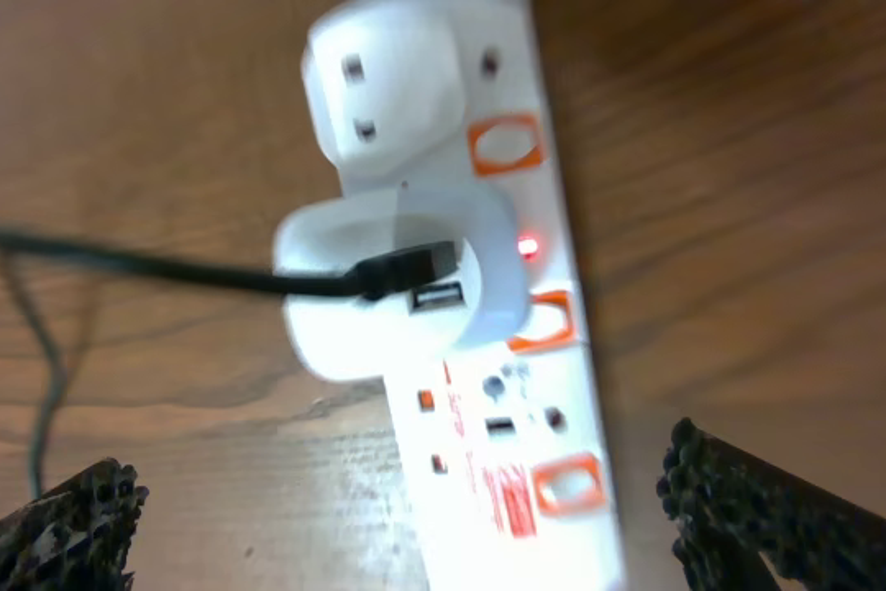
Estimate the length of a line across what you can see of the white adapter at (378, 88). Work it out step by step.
Real size ~ 4.7 cm
Endpoints: (308, 102), (460, 72)
Apparent size = sqrt((460 - 308)**2 + (102 - 72)**2) = 155 px
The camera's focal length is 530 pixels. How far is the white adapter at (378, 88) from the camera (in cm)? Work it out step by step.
Distance = focal length * real size / apparent size = 530 * 4.7 / 155 = 16.1 cm
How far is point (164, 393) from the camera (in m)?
0.237
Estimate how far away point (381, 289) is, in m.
0.101
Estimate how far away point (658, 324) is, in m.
0.177
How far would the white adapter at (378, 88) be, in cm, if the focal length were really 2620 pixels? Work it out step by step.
Distance = focal length * real size / apparent size = 2620 * 4.7 / 155 = 79.4 cm
